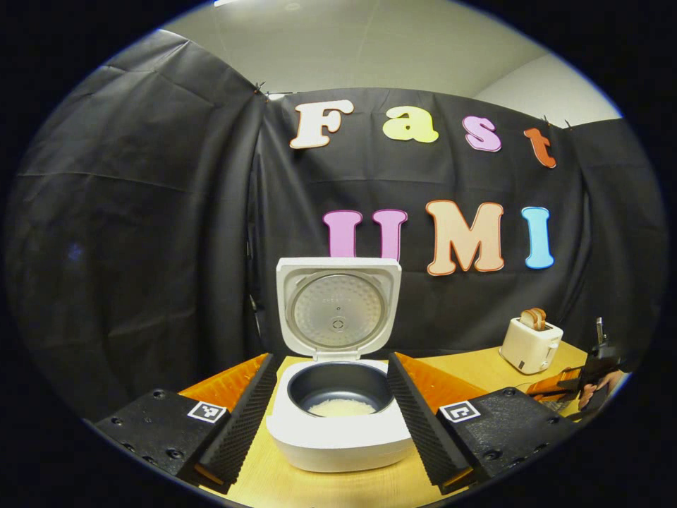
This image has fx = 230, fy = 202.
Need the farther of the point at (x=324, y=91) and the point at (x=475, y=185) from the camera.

point at (x=324, y=91)

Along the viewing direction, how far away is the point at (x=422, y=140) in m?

0.749

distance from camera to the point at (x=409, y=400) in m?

0.092

